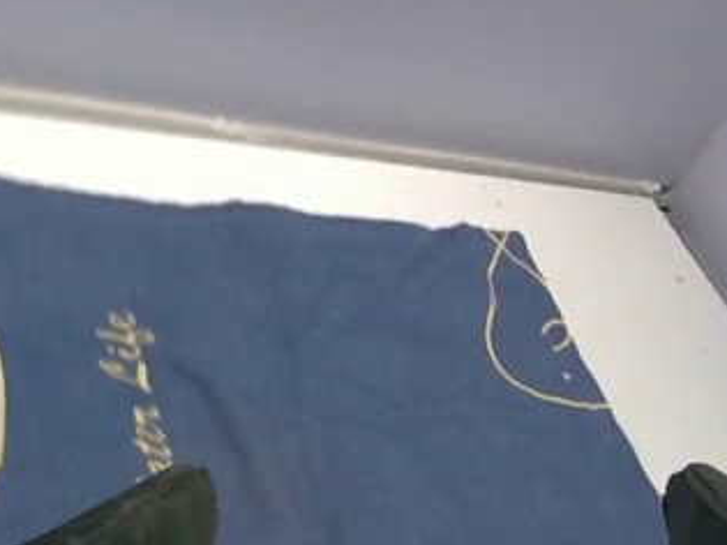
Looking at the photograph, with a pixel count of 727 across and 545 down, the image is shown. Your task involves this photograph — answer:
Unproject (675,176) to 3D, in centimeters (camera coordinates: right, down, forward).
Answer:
(36.7, -11.3, 104.5)

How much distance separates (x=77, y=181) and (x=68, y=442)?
208 mm

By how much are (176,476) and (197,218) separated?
1.647 ft

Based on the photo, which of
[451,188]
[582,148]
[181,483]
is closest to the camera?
[181,483]

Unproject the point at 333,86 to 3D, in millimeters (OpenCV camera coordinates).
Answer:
(-23, -157, 802)

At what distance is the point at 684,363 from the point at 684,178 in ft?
1.101

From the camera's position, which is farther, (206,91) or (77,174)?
(206,91)

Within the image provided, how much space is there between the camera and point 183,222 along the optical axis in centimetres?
62.0

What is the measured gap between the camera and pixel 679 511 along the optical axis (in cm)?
13.0

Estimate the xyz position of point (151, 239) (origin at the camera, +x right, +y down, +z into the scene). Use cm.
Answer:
(-13.3, -2.0, 59.8)

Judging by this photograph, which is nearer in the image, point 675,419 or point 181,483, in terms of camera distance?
point 181,483

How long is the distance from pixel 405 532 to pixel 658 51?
58.4 centimetres

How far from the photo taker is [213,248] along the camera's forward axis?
0.614 meters

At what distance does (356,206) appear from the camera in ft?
2.390

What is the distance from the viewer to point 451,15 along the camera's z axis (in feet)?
2.558

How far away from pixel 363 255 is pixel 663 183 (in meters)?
0.522

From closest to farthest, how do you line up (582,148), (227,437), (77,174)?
(227,437) < (77,174) < (582,148)

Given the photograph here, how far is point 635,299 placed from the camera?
2.711 feet

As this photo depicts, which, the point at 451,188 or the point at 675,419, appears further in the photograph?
the point at 451,188

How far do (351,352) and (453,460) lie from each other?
0.321 ft

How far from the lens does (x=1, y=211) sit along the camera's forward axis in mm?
563

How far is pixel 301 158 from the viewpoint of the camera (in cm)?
74.4

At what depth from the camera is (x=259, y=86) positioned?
0.777 meters
